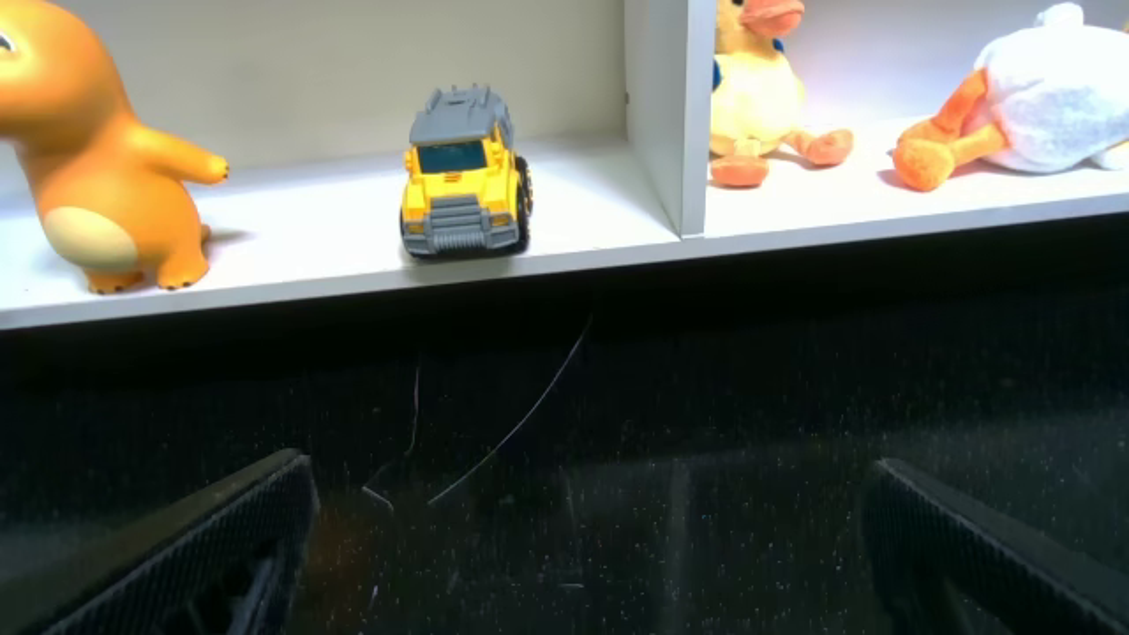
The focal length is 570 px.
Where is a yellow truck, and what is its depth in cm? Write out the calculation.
Location: (464, 173)
Endpoints: (459, 89), (468, 257)
Size in the image = √((468 − 459)² + (257 − 89)²) = 168 px
Physical size ≈ 8.0 cm
Depth = focal length × physical size ÷ size in the image = 570 × 8.0 ÷ 168 = 27.1 cm
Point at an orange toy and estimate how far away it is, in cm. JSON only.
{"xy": [96, 168], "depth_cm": 26.6}
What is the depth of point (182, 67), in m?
0.408
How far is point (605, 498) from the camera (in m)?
0.283
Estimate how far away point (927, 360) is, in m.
0.344
